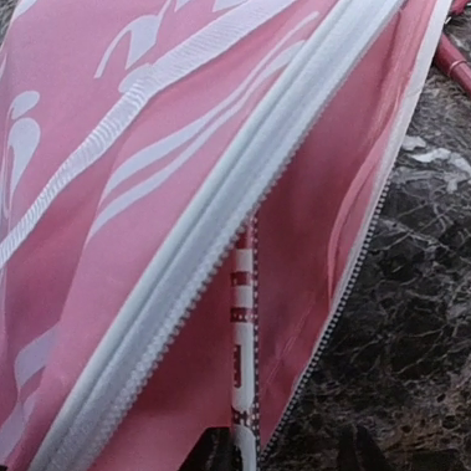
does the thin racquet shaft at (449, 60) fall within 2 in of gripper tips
nope
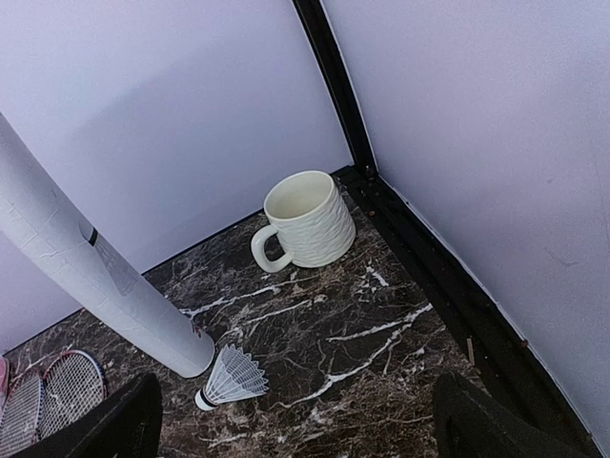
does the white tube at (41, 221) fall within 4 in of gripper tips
nope
